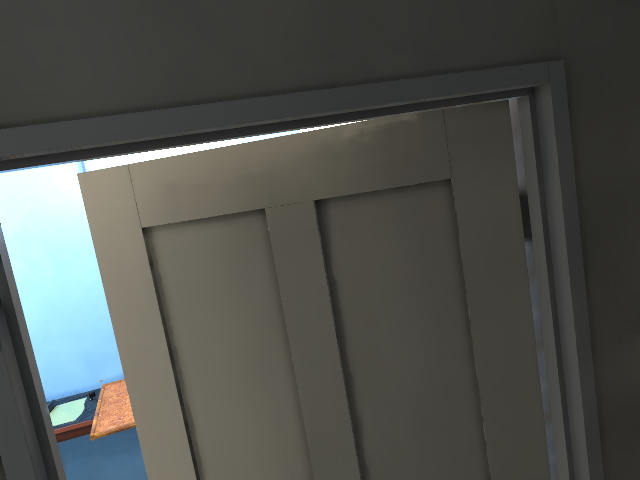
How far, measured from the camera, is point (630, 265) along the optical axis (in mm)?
832

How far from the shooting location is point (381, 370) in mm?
928

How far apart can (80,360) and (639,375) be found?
3.245 metres

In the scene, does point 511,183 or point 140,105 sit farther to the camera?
point 511,183

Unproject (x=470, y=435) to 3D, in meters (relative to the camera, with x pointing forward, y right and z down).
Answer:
(0.925, 0.279, 0.363)

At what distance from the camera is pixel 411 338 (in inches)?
35.84

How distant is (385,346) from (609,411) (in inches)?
15.32

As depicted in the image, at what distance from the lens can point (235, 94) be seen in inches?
24.52

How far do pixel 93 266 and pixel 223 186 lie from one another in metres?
2.680

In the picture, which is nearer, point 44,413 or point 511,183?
point 44,413

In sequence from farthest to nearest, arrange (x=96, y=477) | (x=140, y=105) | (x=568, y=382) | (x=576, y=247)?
(x=96, y=477), (x=568, y=382), (x=576, y=247), (x=140, y=105)

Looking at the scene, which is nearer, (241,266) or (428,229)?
(428,229)

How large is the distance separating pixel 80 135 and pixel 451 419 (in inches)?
30.46

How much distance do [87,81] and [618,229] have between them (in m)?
0.812

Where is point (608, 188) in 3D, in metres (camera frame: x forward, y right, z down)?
(0.805, 0.466, -0.083)

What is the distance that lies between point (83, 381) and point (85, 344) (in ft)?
0.812

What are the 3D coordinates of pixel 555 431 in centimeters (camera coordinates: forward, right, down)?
(87.9, 41.5, 33.8)

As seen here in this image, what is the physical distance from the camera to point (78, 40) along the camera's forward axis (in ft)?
1.862

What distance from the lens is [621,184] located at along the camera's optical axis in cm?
81.2

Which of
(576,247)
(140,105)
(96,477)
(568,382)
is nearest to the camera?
(140,105)

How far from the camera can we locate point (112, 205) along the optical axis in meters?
0.934

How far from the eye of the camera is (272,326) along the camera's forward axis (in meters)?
0.944

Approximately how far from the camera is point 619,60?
78.9 cm
